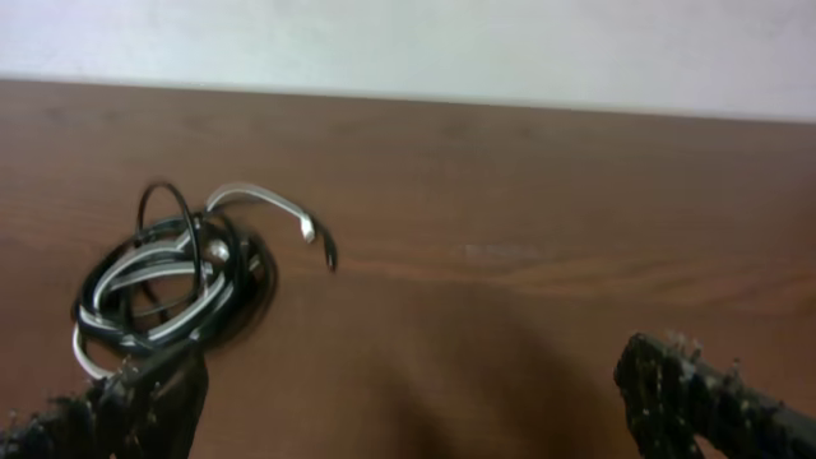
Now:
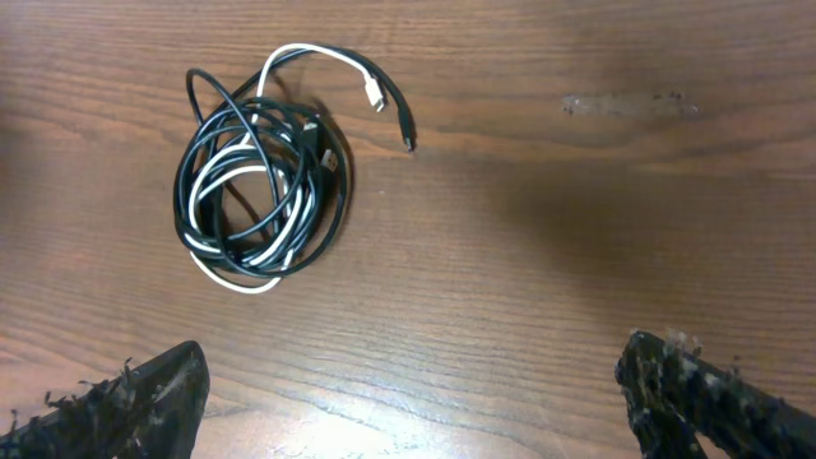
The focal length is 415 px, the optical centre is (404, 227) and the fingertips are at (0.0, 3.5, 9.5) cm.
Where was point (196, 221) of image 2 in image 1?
[100, 302]
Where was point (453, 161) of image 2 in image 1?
[367, 280]
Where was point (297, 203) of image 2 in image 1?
[217, 287]
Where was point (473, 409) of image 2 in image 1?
out of view
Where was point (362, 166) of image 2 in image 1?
[285, 282]
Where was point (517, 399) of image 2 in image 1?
out of view
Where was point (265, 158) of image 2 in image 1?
[196, 255]
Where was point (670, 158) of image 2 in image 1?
[539, 284]
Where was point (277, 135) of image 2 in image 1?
[213, 245]
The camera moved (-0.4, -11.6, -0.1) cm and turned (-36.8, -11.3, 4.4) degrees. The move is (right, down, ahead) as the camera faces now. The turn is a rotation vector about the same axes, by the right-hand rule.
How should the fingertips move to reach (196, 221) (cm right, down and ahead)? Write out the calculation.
Match in image 1: (100, 302)
Lens distortion: small
Corrected for the turn = (100, 302) rotated by (36.8, 11.3, -4.4) degrees = (191, 47)
Shift in y = 47 - 221 = -174 px
Pixels from centre = 47 - 227 = -180 px
Depth = (focal length * move down - pixels from centre * move ahead) / shift = (415 * (-11.6) - (-180) * (-0.1)) / (-174) = (-4814 - 18) / (-174) = -4832 / (-174) = 27.8 cm
Right of the camera = (x - centre x) * depth / focal length = (196 - 404) * 27.8 / 415 = -13.9 cm
Down from the camera = (y - centre y) * depth / focal length = (221 - 227) * 27.8 / 415 = -0.4 cm
Offset = (right, down, depth) - fingertips = (-13.9, -0.4, 27.8) - (0.0, 3.5, 9.5) = (-13.9, -3.9, 18.3) cm
Between the fingers? no
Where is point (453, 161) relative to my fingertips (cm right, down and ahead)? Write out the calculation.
Match in image 1: (367, 280)
Lens distortion: small
Corrected for the turn = (367, 280) rotated by (36.8, 11.3, -4.4) degrees = (446, -9)
Shift in y = -9 - 161 = -170 px
Pixels from centre = -9 - 227 = -236 px
Depth = (focal length * move down - pixels from centre * move ahead) / shift = (415 * (-11.6) - (-236) * (-0.1)) / (-170) = (-4814 - 23.6) / (-170) = -4837.6 / (-170) = 28.5 cm
Right of the camera = (x - centre x) * depth / focal length = (453 - 404) * 28.5 / 415 = 3.4 cm
Down from the camera = (y - centre y) * depth / focal length = (161 - 227) * 28.5 / 415 = -4.5 cm
Offset = (right, down, depth) - fingertips = (3.4, -4.5, 28.5) - (0.0, 3.5, 9.5) = (3.4, -8.0, 19.0) cm
Between the fingers? no
